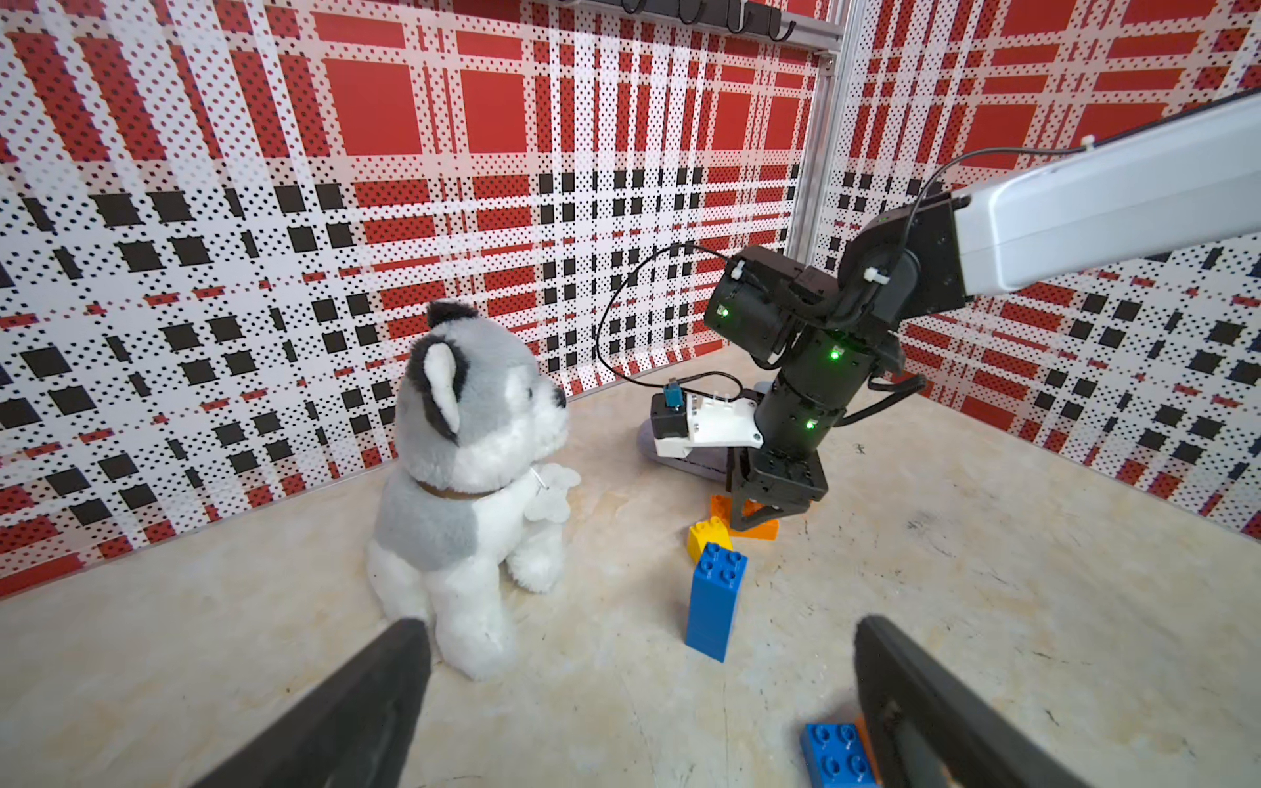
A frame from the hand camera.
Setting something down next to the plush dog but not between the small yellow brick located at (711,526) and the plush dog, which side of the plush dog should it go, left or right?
left

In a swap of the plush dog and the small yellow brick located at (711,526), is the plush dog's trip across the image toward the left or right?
right

